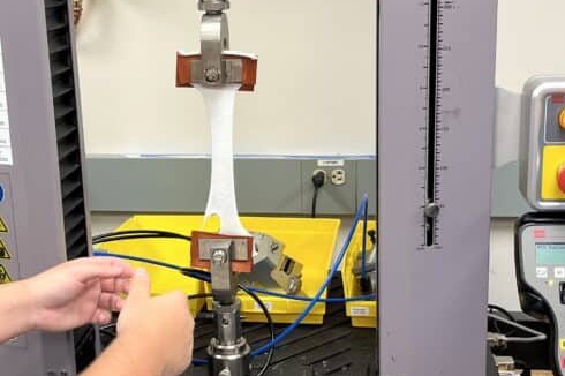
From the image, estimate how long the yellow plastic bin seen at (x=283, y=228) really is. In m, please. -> 0.443
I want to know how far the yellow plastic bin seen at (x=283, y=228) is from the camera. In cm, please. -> 189.3
